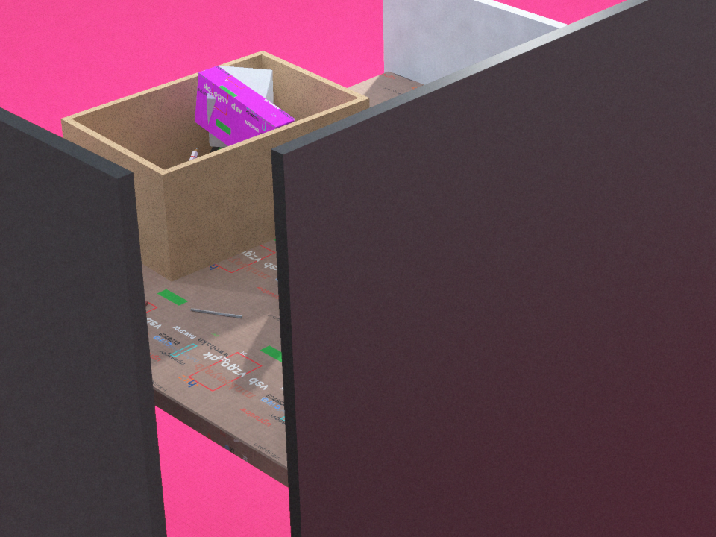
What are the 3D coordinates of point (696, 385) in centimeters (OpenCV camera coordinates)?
(51.4, 17.7, 276.0)

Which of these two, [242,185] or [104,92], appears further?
[104,92]

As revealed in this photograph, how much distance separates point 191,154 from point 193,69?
8.413 ft

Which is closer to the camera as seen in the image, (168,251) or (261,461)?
(261,461)

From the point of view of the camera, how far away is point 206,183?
2.576 metres

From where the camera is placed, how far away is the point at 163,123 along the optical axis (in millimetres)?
2809

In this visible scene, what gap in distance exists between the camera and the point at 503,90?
2183mm

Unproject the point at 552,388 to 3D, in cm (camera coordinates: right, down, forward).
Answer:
(26.5, 16.5, 248.2)

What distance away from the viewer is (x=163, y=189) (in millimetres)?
2528

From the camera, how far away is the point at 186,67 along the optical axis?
17.735 feet

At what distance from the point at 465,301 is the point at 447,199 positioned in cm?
16.0

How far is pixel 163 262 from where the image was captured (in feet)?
8.522

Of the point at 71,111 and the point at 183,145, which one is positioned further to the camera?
the point at 71,111

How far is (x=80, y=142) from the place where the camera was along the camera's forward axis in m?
2.667

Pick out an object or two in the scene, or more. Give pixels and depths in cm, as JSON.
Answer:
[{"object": "box", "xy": [235, 108], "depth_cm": 270.0}]

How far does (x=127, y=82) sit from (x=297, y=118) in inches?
99.65

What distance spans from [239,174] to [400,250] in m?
0.524

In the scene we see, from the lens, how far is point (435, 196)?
2161mm
